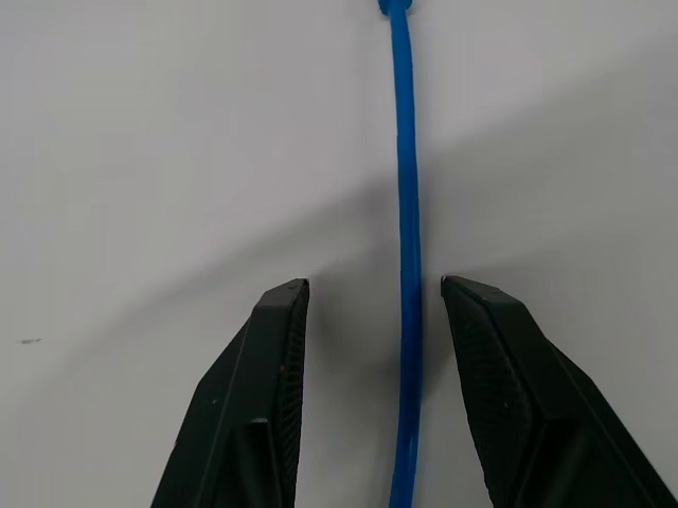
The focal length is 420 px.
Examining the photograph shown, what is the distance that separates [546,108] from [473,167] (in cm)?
2.3

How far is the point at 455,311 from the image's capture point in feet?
0.288

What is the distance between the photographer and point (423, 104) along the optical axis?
0.104 m

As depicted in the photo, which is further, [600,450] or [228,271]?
[228,271]

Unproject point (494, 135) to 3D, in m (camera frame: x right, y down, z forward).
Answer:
(0.039, -0.029, 0.101)

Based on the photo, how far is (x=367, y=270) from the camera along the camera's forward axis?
0.339ft

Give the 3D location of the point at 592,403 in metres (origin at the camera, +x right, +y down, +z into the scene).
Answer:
(0.038, 0.022, 0.061)

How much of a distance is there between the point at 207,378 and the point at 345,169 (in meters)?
0.062

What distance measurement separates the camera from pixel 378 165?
105 millimetres

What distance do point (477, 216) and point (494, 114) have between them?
0.026 m

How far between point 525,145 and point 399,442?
0.247 ft

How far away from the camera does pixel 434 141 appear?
10.3 cm

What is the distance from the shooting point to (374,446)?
96mm

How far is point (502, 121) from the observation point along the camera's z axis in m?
0.101

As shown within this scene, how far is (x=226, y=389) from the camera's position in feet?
0.212

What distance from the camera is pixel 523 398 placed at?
6.1 cm

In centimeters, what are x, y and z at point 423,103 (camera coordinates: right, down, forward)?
(2.2, -3.8, 10.4)

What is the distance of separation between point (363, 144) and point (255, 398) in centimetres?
6.9

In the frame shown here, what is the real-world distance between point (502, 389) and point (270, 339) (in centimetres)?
3.9

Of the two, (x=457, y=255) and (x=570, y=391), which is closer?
(x=570, y=391)
